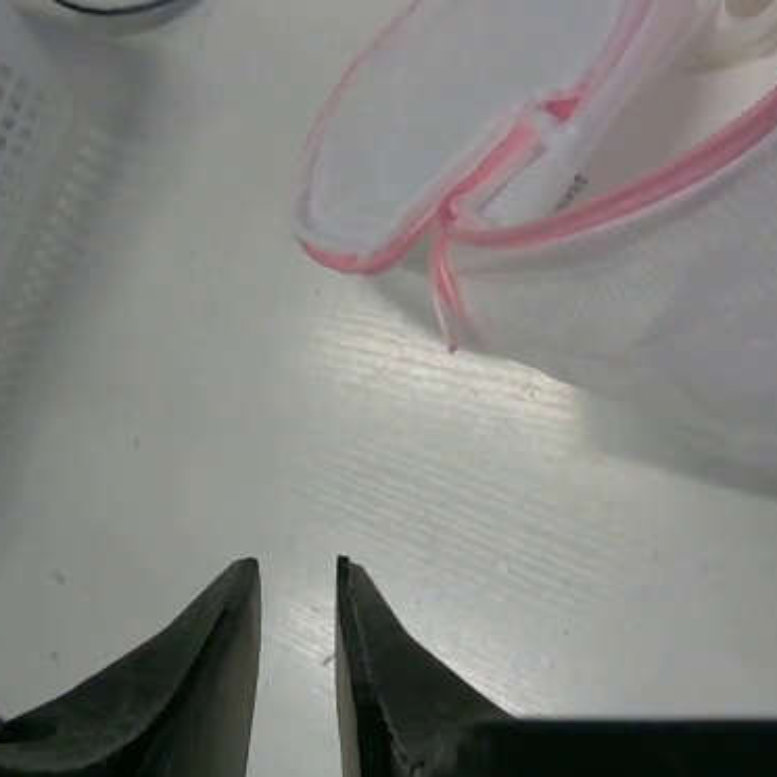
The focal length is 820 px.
Query: Operator question: is the bag @ (x=725, y=255) to the gripper's left in this view?
A) No B) Yes
Result: A
Query: Determine if the end effector, advanced 3 centimetres along its pointing direction, would still be short of the bag @ (x=725, y=255).
A) No B) Yes
Result: B
